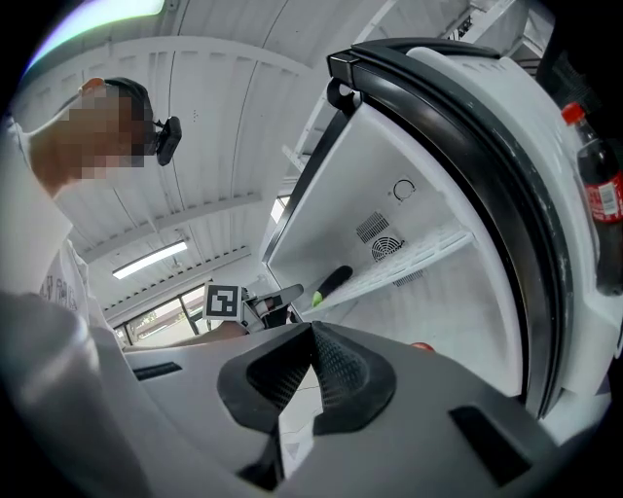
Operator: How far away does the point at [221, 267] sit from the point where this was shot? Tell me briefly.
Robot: The estimated depth of the point at [221, 267] from the camera is 3425 millimeters.
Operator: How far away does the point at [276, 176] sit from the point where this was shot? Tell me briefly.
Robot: The estimated depth of the point at [276, 176] from the camera is 2100 millimeters.
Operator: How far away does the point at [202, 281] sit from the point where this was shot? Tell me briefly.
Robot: The estimated depth of the point at [202, 281] from the camera is 3207 millimeters.
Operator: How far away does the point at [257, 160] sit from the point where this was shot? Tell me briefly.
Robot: The estimated depth of the point at [257, 160] from the camera is 1821 millimeters.
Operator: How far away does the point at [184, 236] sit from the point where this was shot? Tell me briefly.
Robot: The estimated depth of the point at [184, 236] from the camera is 2072 millimeters.
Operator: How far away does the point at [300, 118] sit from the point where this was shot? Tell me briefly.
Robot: The estimated depth of the point at [300, 118] from the camera is 1549 millimeters.
